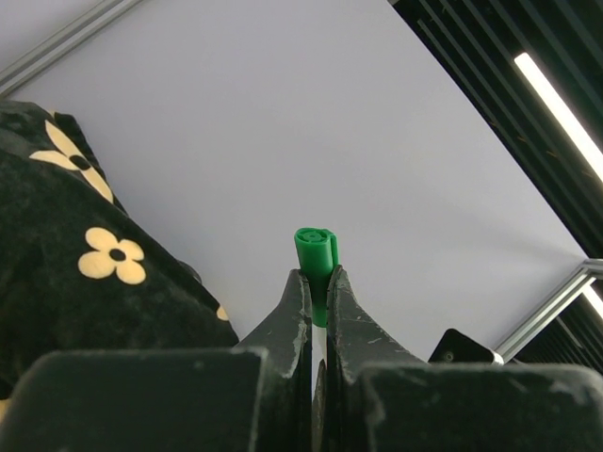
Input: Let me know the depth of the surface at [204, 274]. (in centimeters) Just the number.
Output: 81.7
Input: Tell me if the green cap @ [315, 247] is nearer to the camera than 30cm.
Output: Yes.
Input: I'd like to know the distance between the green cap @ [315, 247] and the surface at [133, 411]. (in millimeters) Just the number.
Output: 107
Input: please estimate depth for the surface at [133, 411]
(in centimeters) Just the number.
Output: 3.1
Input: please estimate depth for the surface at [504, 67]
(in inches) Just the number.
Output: 87.7
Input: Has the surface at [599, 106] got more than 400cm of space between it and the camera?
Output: No.
